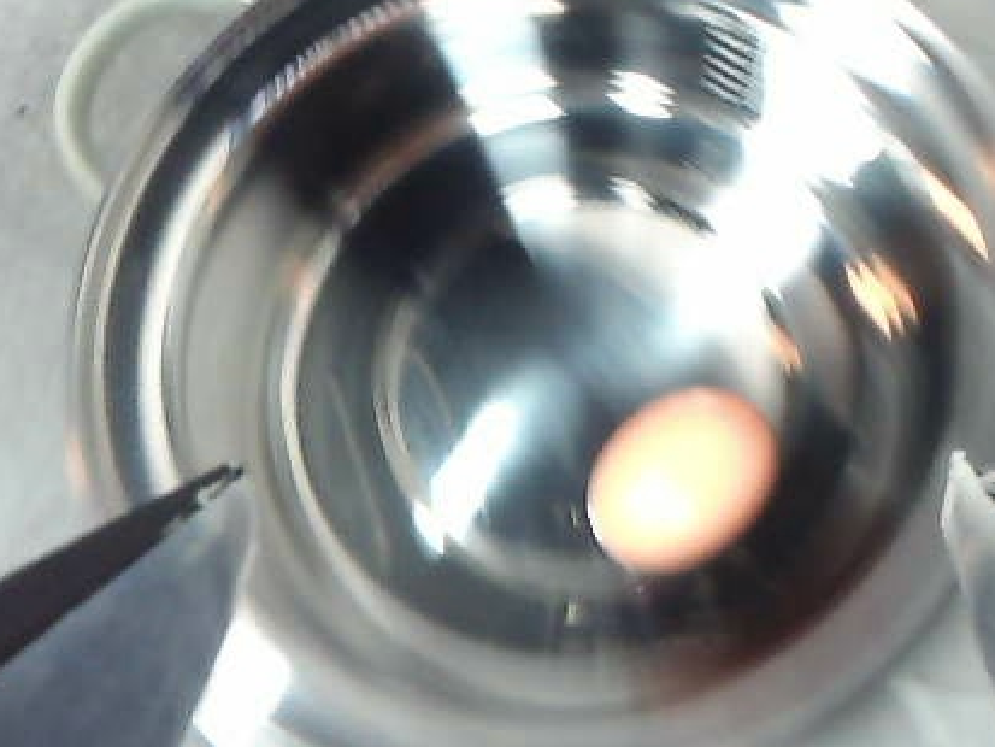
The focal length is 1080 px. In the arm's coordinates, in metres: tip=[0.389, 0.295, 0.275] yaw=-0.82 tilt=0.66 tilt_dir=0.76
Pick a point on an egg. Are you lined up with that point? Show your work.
Egg: pixel (675, 475)
Spot straight below the gripper: (619, 564)
Error right in the picture ≈ 0.017 m
Error up in the picture ≈ 0.026 m
Picture right, in the arm's axes = (cos(yaw), sin(yaw)) = (cos(-0.82), sin(-0.82)) = (0.682, -0.731)
Picture up, in the arm's axes = (-sin(yaw), cos(yaw)) = (0.731, 0.682)
Move = error right × picture right + error up × picture up = 0.017 × (0.682, -0.731) + 0.026 × (0.731, 0.682) = (0.031, 0.005) m
Goal = tip + move = (0.389, 0.295) + (0.031, 0.005) = (0.420, 0.300) m
Length of the move = √(0.031² + 0.005²) = 0.031 m
Lined up (within 0.02 m)? 0.031 ≥ 0.02, so no
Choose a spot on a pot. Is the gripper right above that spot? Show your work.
Pot: pixel (143, 263)
Spot straight below the gripper: (619, 564)
Error right in the picture ≈ -0.118 m
Error up in the picture ≈ 0.068 m
Picture right, in the arm's axes = (cos(yaw), sin(yaw)) = (cos(-0.82), sin(-0.82)) = (0.682, -0.731)
Picture up, in the arm's axes = (-sin(yaw), cos(yaw)) = (0.731, 0.682)
Move = error right × picture right + error up × picture up = -0.118 × (0.682, -0.731) + 0.068 × (0.731, 0.682) = (-0.031, 0.133) m
Goal = tip + move = (0.389, 0.295) + (-0.031, 0.133) = (0.358, 0.428) m
Length of the move = √((-0.031)² + 0.133²) = 0.137 m
Lined up (within 0.02 m)? 0.137 ≥ 0.02, so no
